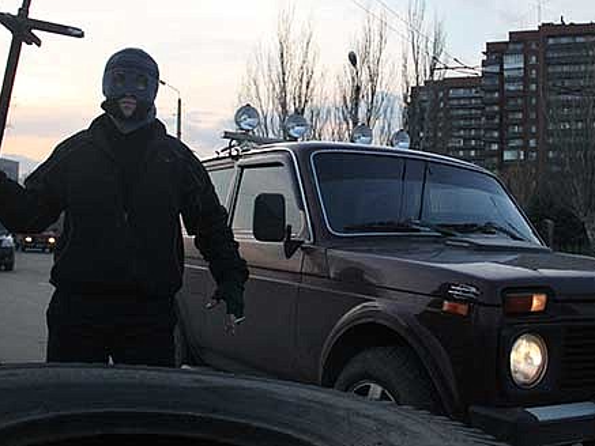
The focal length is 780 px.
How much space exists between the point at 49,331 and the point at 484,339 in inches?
71.3

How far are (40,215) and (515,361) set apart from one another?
213 centimetres

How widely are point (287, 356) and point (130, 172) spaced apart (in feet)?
4.89

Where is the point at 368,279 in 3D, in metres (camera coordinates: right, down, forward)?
(0.34, 0.27, 3.75)

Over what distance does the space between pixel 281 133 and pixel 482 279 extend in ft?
89.9

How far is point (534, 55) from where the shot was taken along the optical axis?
249 ft

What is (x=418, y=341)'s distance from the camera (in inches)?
132

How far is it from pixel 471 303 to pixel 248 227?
229 cm

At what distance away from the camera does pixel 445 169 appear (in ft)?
16.0

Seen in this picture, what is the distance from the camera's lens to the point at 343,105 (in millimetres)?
29969

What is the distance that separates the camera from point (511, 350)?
123 inches

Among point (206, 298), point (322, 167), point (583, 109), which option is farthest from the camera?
point (583, 109)

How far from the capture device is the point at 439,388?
3.25 m

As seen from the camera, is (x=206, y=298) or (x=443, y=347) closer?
(x=443, y=347)

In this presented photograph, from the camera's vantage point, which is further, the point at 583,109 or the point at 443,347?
the point at 583,109

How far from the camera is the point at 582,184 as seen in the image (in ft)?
127

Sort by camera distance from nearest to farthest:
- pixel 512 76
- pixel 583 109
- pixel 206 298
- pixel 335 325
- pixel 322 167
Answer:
pixel 335 325
pixel 322 167
pixel 206 298
pixel 583 109
pixel 512 76

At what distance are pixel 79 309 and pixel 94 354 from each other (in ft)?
0.64

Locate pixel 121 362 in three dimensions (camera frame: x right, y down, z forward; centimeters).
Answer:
(-73, 58, 332)

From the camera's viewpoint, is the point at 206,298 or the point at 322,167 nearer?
the point at 322,167

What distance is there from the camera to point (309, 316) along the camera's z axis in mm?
4144

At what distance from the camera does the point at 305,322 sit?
417 cm

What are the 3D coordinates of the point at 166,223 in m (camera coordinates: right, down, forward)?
(-0.56, 0.00, 3.37)
